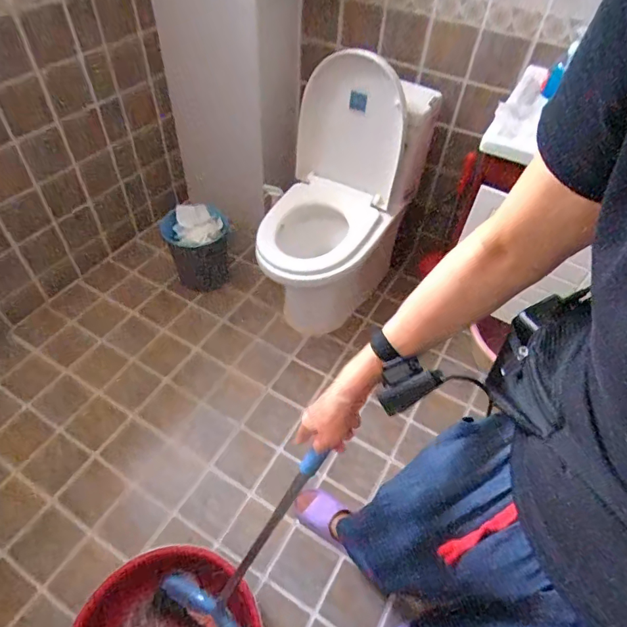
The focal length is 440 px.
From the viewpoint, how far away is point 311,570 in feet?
3.474

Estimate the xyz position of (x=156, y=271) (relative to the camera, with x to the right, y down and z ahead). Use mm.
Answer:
(-616, -167, 1718)

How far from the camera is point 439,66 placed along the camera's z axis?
126.0cm

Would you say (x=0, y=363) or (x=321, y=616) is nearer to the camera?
(x=321, y=616)

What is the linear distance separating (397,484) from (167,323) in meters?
1.063

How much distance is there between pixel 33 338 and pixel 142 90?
86.4 centimetres

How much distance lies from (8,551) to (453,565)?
3.556 feet

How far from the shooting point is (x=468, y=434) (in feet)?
1.751

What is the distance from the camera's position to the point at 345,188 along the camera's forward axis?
4.481 ft

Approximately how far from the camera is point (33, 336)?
4.706 ft

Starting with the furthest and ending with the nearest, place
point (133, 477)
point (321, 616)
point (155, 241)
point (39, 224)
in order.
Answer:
1. point (155, 241)
2. point (39, 224)
3. point (133, 477)
4. point (321, 616)

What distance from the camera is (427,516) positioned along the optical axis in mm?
569

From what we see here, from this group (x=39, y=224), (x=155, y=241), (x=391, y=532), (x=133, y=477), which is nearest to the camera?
(x=391, y=532)

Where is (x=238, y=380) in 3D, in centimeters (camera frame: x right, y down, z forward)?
(-23.1, 20.9, 135.5)

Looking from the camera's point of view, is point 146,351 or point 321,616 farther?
point 146,351

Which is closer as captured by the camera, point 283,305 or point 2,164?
point 2,164

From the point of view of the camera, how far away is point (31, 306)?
4.803ft

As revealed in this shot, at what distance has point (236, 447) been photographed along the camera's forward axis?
4.149 feet

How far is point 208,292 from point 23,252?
595mm

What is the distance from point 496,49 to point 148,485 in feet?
4.820

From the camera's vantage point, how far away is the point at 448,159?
141.2 centimetres

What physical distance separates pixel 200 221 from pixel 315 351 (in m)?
0.588

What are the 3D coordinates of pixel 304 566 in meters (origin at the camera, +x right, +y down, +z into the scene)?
(-0.022, 0.615, 1.061)
